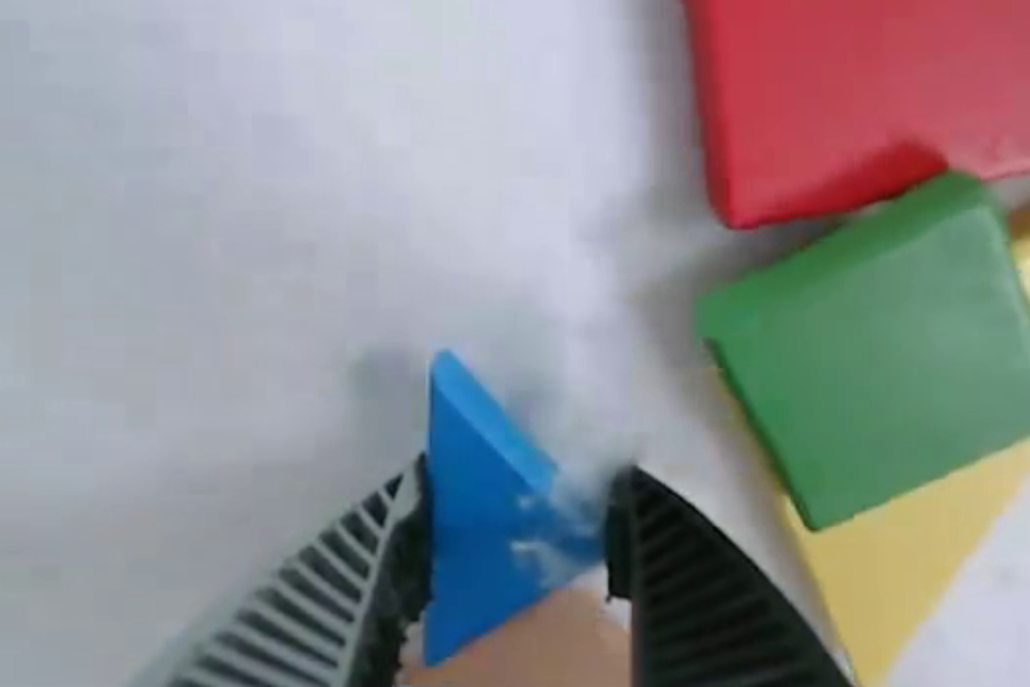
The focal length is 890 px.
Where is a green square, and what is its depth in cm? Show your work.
Position in the image: (882, 347)
Edges: (749, 420), (1025, 286)
Size in the image = sqrt((1025 - 749)^2 + (420 - 286)^2) = 307 px
Real size: about 3.5 cm
Distance from the camera = focal length * real size / size in the image = 890 * 3.5 / 307 = 10.1 cm
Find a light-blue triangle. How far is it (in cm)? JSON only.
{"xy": [476, 525], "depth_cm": 11.6}
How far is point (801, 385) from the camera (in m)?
0.110
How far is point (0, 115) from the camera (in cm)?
10.6
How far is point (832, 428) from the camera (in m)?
0.113
